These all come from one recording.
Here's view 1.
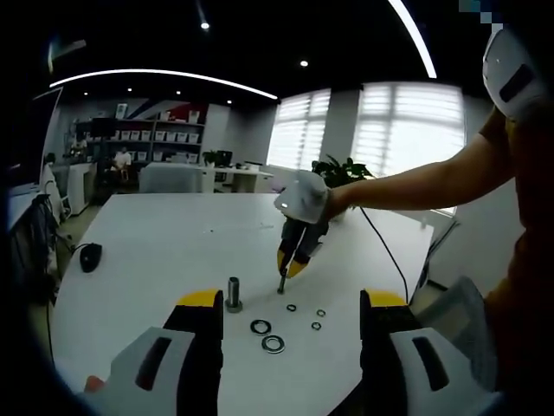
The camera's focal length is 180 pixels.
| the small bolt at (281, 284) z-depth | 362 millimeters |
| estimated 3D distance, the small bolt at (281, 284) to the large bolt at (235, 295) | 114 millimeters |
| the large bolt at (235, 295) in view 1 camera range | 278 millimeters |
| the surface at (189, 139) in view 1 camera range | 4017 millimeters |
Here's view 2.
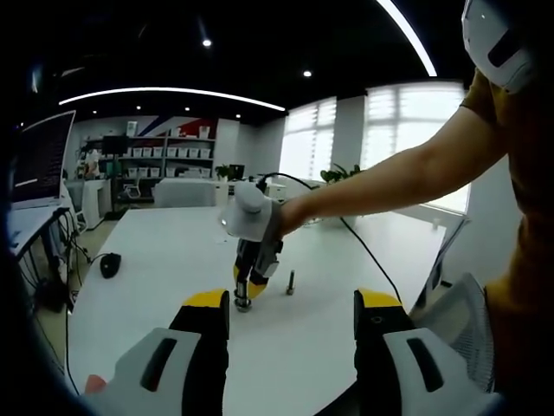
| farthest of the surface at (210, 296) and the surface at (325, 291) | the surface at (325, 291) |
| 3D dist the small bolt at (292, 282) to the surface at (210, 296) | 314 millimeters |
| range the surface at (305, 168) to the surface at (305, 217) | 3565 millimeters |
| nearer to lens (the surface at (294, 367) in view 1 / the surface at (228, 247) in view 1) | the surface at (294, 367) in view 1 |
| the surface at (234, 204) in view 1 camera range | 979 millimeters |
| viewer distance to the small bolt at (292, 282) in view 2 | 384 millimeters |
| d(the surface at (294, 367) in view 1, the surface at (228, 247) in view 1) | 385 millimeters |
